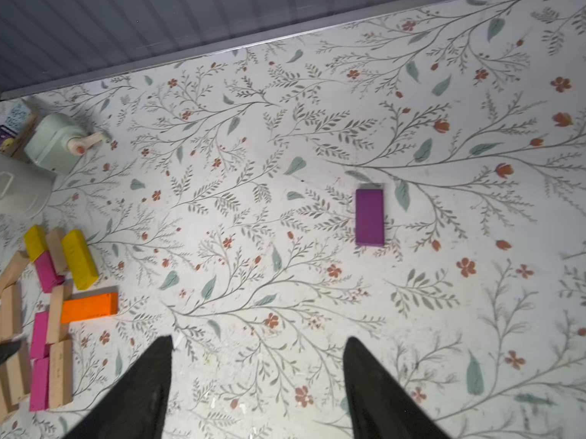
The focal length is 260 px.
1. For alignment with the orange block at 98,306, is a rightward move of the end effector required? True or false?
False
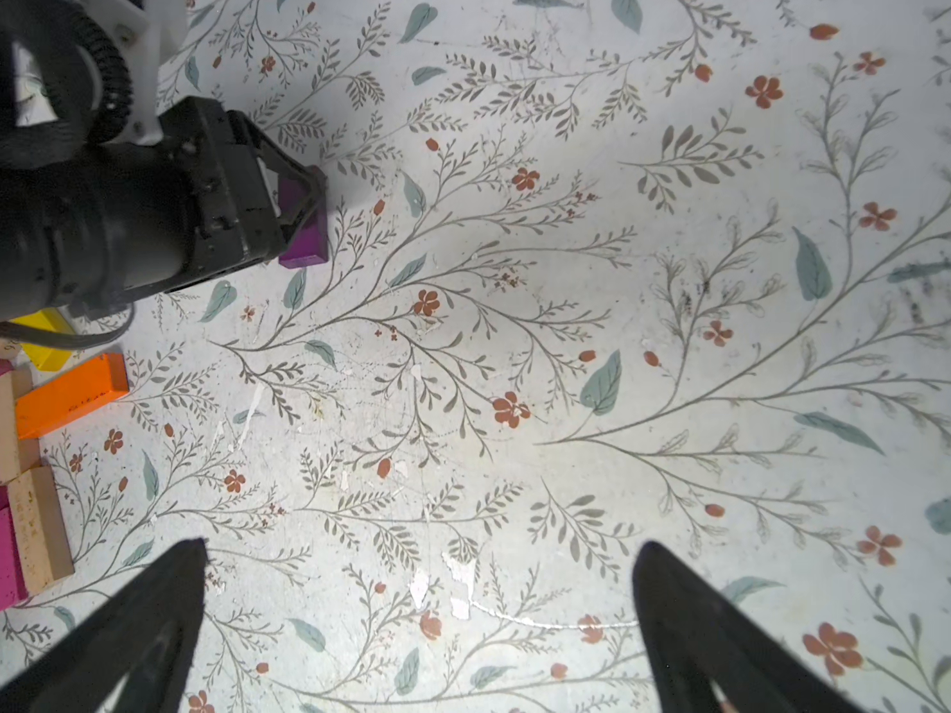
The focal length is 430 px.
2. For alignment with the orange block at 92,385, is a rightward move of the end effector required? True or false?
False
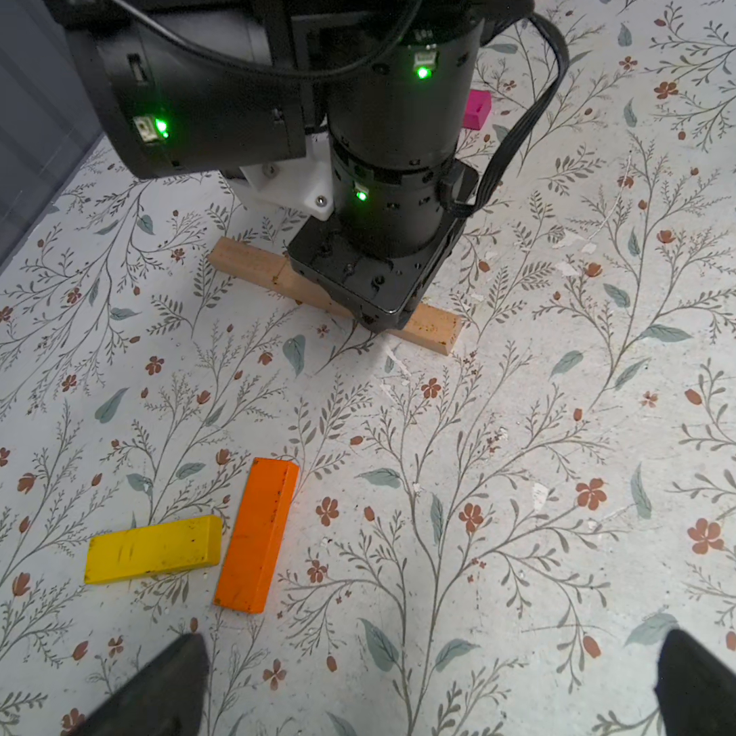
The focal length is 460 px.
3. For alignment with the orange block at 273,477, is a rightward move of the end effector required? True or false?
False
